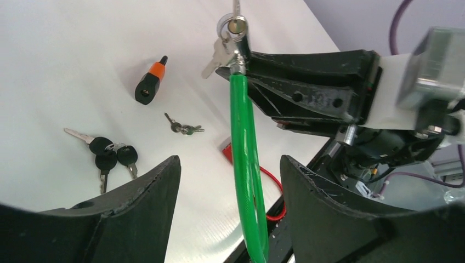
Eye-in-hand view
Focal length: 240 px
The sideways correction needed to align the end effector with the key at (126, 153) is 12.5 centimetres to the left.
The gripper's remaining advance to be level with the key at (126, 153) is 7.7 centimetres.
